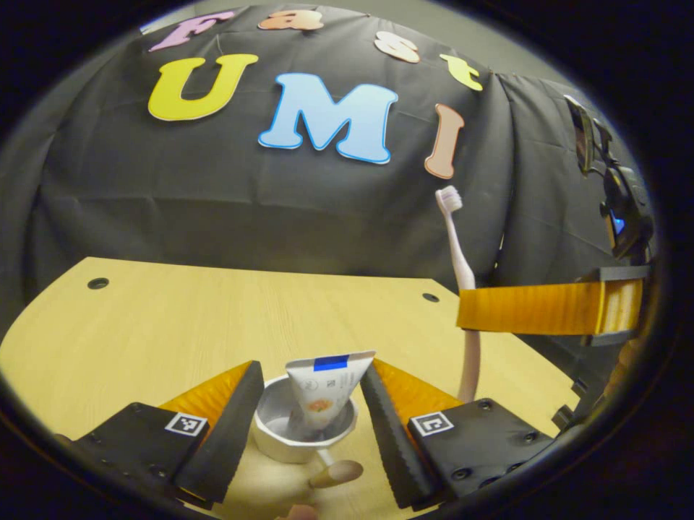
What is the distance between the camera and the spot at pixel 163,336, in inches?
10.3 in
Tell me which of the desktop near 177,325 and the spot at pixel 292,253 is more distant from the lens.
the spot at pixel 292,253
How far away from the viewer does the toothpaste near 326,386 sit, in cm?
11.7 cm
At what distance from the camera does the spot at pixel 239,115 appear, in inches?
18.3 in
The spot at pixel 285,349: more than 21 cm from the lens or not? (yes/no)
yes
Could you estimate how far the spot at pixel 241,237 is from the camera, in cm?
62.7 cm
